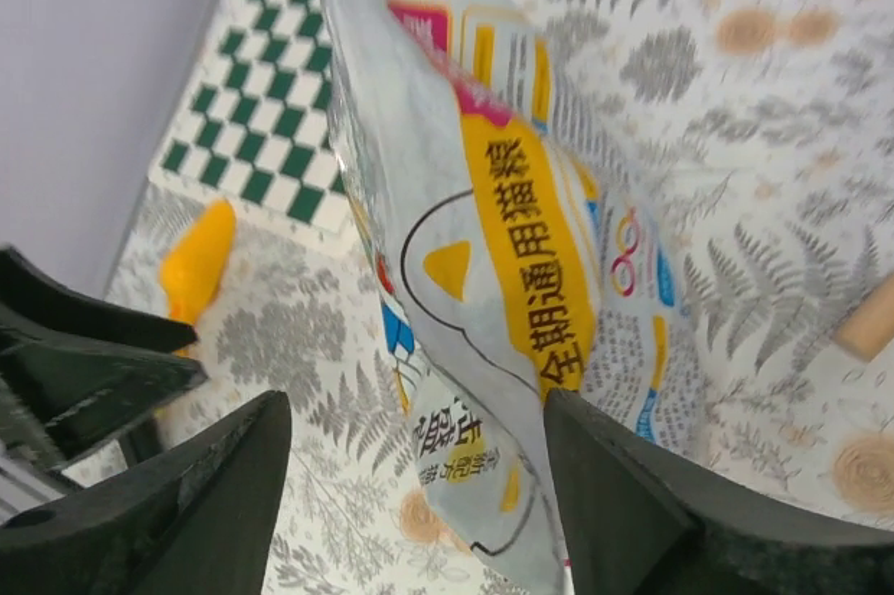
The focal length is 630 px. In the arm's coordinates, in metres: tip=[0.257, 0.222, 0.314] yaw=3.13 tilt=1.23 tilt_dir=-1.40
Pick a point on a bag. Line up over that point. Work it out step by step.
Bag: pixel (495, 262)
Going straight down, the gripper lands at: (528, 444)
Error right in the picture: about -0.005 m
Error up in the picture: about 0.065 m
Picture right, in the arm's axes = (cos(yaw), sin(yaw)) = (cos(3.13), sin(3.13)) = (-1.000, 0.012)
Picture up, in the arm's axes = (-sin(yaw), cos(yaw)) = (-0.012, -1.000)
Move = error right * picture right + error up * picture up = -0.005 * (-1.000, 0.012) + 0.065 * (-0.012, -1.000) = (0.004, -0.065) m
Target = tip + move = (0.257, 0.222) + (0.004, -0.065) = (0.261, 0.157) m
Distance to move = sqrt(0.004^2 + (-0.065)^2) = 0.065 m
Lined up before the move (within 0.02 m)? 0.065 >= 0.02, so no
